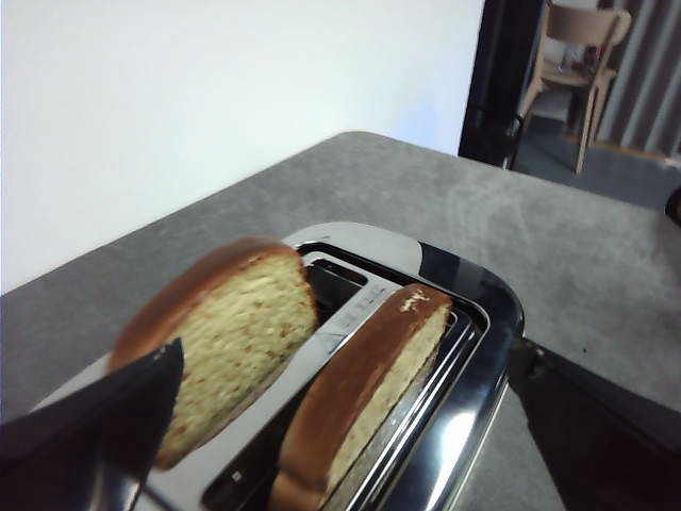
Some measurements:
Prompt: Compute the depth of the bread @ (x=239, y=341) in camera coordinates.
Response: 8.7in

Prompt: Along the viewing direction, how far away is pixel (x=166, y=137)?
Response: 24.9in

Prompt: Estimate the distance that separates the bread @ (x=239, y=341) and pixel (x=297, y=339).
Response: 1.6in

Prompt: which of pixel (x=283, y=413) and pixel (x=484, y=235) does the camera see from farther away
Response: pixel (x=484, y=235)

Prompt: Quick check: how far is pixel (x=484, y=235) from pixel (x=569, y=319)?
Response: 6.9in

